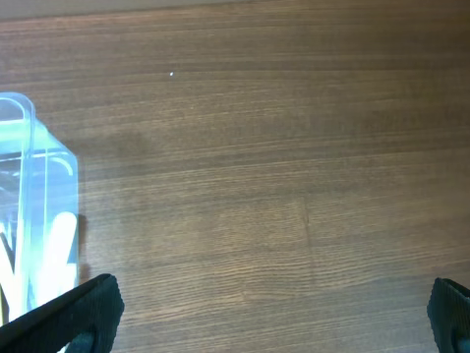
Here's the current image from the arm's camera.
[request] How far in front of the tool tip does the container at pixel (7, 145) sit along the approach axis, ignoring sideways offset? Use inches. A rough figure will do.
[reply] 9 inches
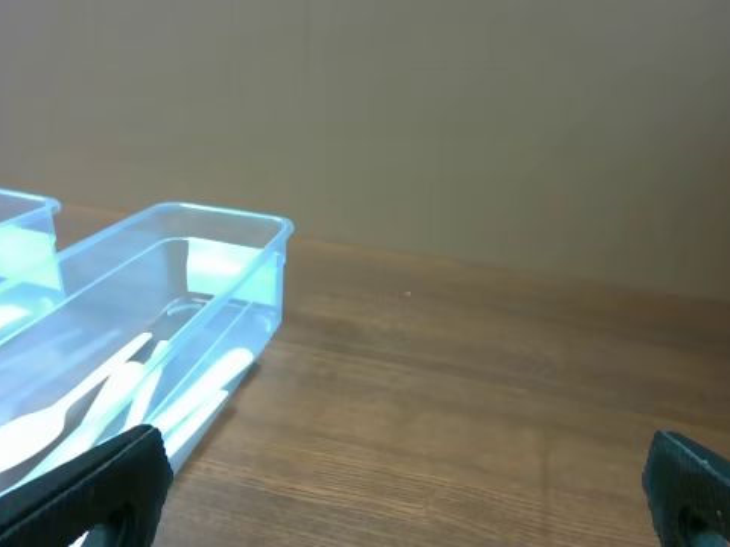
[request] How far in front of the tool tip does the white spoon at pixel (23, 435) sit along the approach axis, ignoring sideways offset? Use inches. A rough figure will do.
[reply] 7 inches
